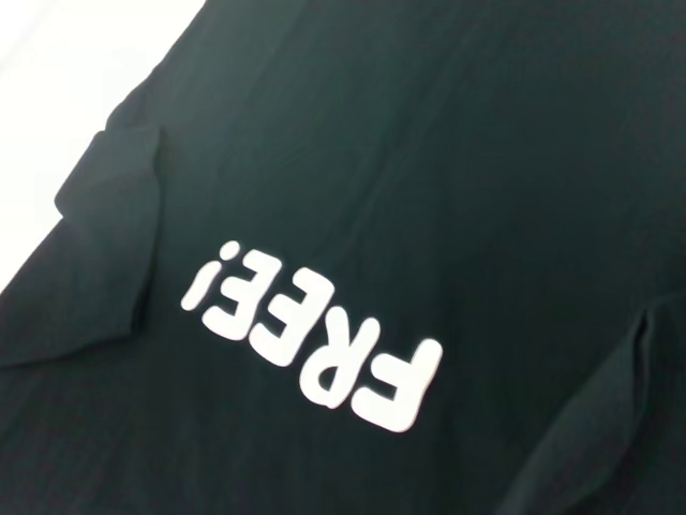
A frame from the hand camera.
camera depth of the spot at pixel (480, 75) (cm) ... 37
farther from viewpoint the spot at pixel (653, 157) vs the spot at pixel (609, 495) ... spot at pixel (653, 157)
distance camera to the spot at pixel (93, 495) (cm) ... 36
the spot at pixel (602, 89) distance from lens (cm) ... 33
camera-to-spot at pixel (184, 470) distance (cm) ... 34
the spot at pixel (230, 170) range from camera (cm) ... 44
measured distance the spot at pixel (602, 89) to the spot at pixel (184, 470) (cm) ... 29
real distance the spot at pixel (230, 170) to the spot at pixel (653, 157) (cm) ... 26
